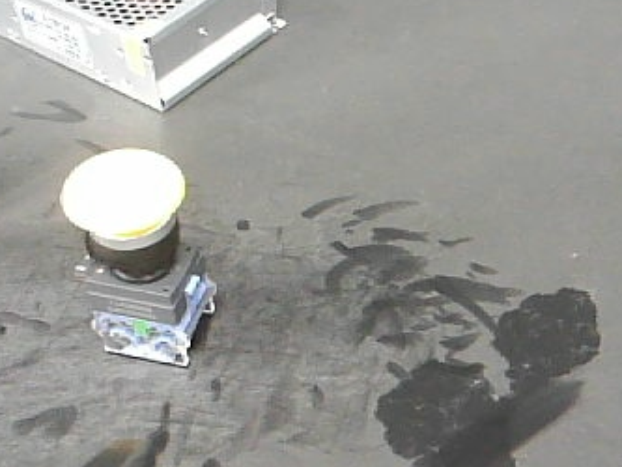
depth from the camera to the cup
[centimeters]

no cup in this image

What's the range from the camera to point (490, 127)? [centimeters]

44

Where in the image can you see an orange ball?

no orange ball in this image

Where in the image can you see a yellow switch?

(129, 240)

